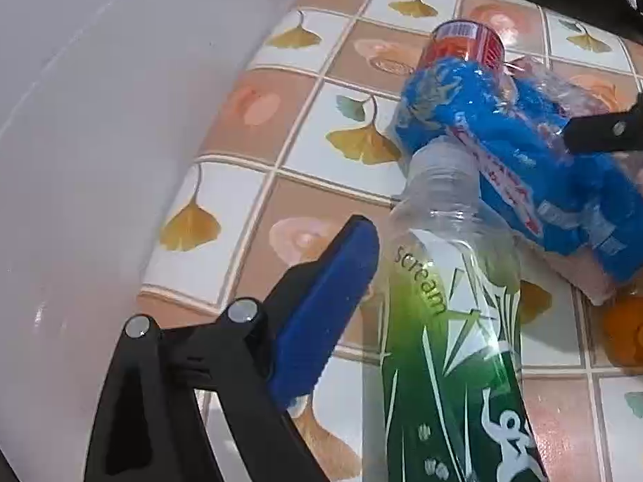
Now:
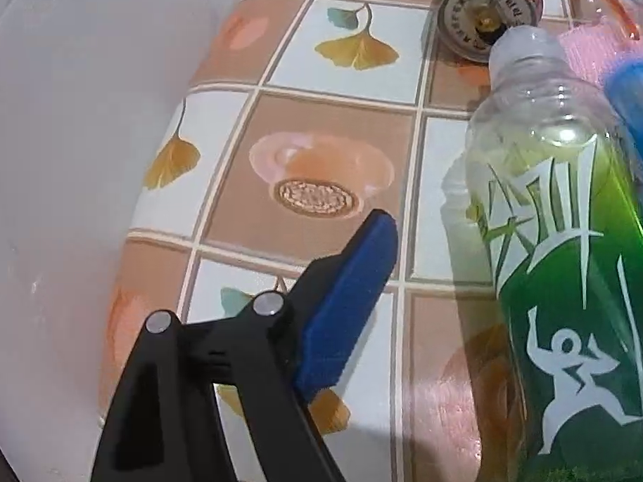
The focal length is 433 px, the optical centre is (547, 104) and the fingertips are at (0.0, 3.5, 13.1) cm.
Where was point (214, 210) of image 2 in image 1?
[237, 283]
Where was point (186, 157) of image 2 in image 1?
[206, 227]
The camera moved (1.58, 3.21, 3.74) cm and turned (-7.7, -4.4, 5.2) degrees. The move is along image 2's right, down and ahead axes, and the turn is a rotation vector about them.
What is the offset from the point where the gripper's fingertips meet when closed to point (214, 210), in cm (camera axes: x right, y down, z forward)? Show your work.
In image 1: (237, 283)
Lens distortion: too large to triangulate
Estimated depth: about 15.1 cm
Right of the camera: about -15.3 cm
Down from the camera: about 4.9 cm
From the fingertips = (right, down, depth) - fingertips = (-15.3, 4.9, 15.1) - (0.0, 3.5, 13.1) = (-15.3, 1.4, 2.0) cm
Is that point where the fingertips would close? no
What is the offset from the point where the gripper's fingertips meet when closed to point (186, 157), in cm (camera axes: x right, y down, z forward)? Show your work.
In image 1: (206, 227)
Lens distortion: too large to triangulate
Estimated depth: about 16.3 cm
Right of the camera: about -18.5 cm
Down from the camera: about 2.7 cm
From the fingertips = (right, down, depth) - fingertips = (-18.5, 2.7, 16.3) - (0.0, 3.5, 13.1) = (-18.5, -0.8, 3.2) cm
Is that point where the fingertips would close? no
